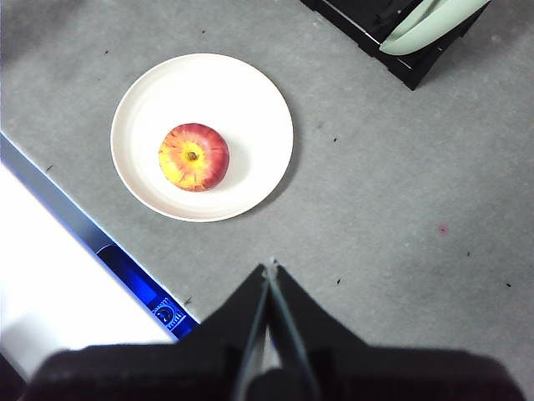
Before I pick it up, is the plate wider than 15 cm?
A) No
B) Yes
B
Which of the apple and the plate is the camera farther from?
A) the plate
B) the apple
A
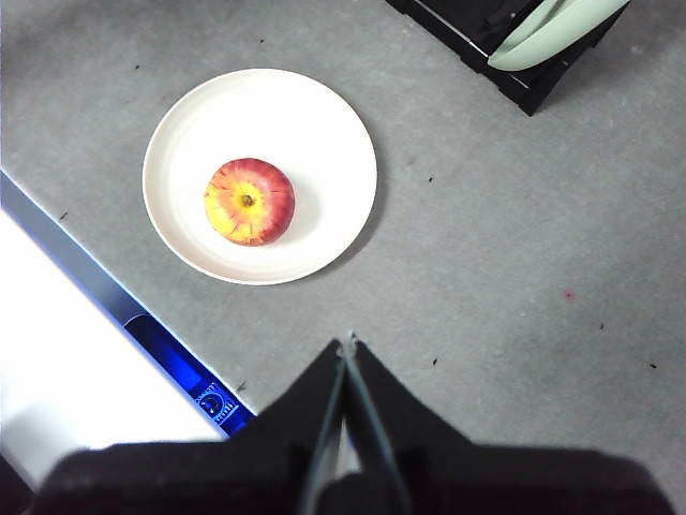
Which of the plate and the apple is the camera farther from?
A) the apple
B) the plate
B
